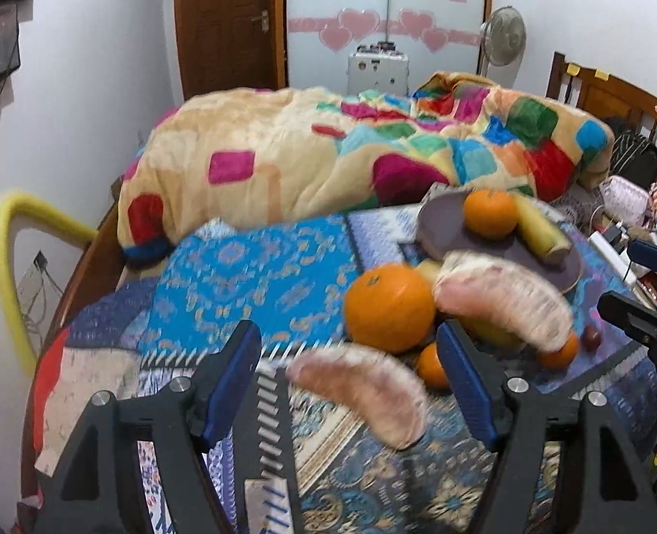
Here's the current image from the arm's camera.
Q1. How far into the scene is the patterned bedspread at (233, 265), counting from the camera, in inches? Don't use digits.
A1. Twelve inches

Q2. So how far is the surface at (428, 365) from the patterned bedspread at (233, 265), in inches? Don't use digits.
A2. Eight inches

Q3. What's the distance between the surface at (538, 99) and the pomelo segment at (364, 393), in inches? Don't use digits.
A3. Thirty-three inches

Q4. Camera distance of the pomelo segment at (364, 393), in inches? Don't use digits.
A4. Seven inches

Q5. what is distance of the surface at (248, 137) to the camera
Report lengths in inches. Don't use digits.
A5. Twenty-three inches

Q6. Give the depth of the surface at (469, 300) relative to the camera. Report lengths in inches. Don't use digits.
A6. Eight inches

